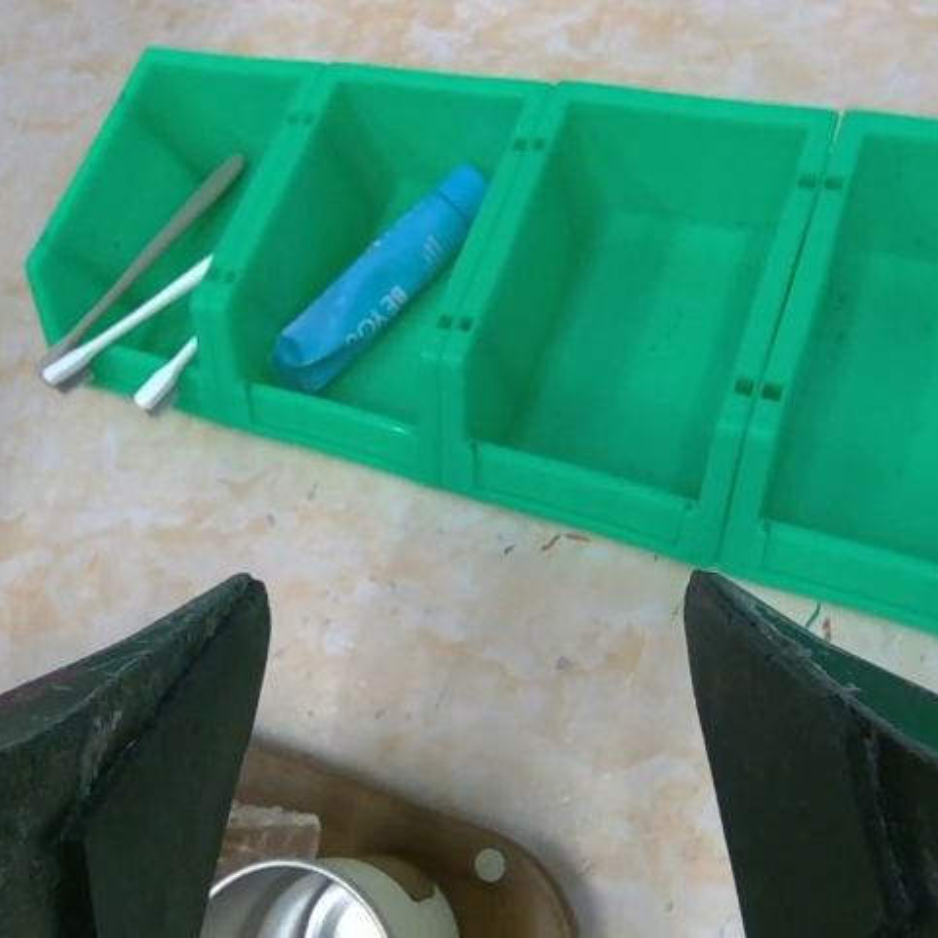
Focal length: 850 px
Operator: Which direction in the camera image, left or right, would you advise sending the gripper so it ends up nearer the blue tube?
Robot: left
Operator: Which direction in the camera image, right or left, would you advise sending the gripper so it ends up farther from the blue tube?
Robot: right
